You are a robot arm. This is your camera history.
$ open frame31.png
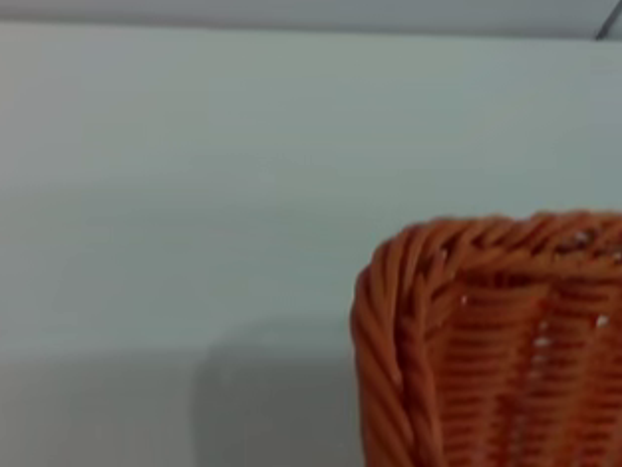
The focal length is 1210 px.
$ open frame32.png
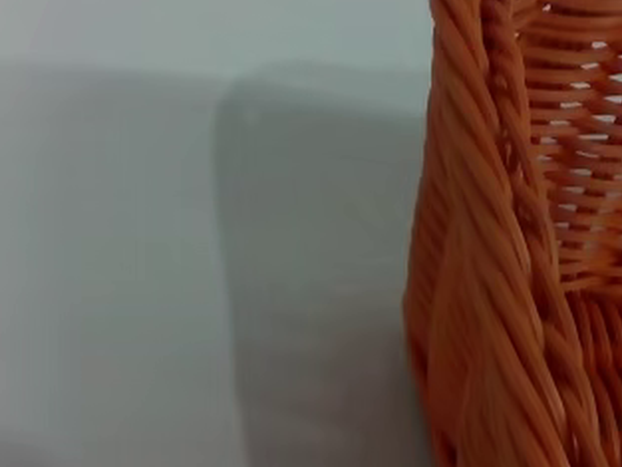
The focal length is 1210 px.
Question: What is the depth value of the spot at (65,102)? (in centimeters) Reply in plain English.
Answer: The camera is separated from the spot at (65,102) by 29.3 cm.

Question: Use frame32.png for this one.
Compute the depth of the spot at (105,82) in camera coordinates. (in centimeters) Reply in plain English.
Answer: Measured from the camera, the spot at (105,82) is 30.1 cm away.

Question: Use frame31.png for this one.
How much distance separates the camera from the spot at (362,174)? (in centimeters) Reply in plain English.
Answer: The spot at (362,174) appears at a camera distance of 40.4 cm.

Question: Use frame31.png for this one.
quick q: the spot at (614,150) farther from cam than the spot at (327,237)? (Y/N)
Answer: Y

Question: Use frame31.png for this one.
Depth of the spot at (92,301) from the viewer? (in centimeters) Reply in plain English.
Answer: The image puts the spot at (92,301) at a depth of 34.0 cm.

